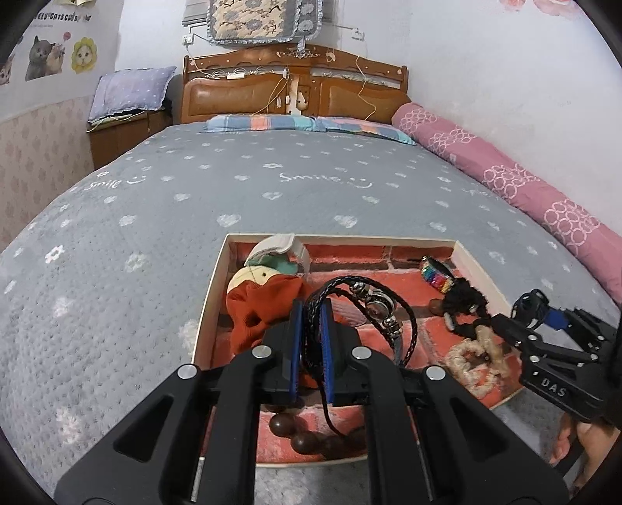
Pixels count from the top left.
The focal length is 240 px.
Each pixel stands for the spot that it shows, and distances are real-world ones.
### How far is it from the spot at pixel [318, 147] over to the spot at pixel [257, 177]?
458 mm

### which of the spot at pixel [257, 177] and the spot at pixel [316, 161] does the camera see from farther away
The spot at pixel [316, 161]

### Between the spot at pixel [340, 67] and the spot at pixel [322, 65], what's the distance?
141 mm

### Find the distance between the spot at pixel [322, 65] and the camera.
1444 mm

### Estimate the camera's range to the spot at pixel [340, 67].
1467 mm

